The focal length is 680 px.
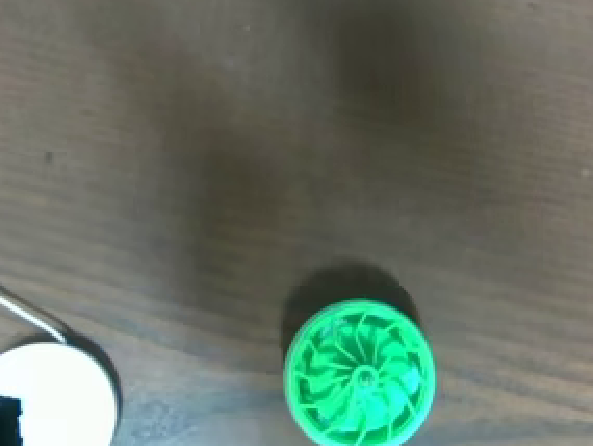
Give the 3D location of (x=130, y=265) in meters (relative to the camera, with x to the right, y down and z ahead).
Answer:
(-0.061, 0.016, 0.256)

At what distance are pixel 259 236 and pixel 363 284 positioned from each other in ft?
0.143

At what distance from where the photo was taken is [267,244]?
0.260 m

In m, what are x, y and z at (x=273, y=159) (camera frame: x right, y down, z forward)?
(-0.009, -0.025, 0.265)

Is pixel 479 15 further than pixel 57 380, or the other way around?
pixel 479 15

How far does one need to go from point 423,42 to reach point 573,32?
0.067 metres

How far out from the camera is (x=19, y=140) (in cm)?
26.2

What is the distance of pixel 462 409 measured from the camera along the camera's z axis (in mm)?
253

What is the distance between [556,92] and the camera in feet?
0.905

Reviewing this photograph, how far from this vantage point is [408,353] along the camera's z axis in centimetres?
23.0

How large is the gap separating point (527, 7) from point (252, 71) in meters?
0.122

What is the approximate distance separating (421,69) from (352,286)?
0.094m

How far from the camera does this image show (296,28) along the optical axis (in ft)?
0.901

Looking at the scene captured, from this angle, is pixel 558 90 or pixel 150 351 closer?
pixel 150 351

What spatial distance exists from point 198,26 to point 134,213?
0.262 feet

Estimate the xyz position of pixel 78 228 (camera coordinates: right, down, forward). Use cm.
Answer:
(-8.1, 0.2, 25.8)

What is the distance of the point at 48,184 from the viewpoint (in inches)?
10.23

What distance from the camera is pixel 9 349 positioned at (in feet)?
0.819

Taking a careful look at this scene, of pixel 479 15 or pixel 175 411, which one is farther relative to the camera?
pixel 479 15

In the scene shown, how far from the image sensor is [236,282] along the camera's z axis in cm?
25.7

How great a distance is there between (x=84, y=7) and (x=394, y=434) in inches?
7.91
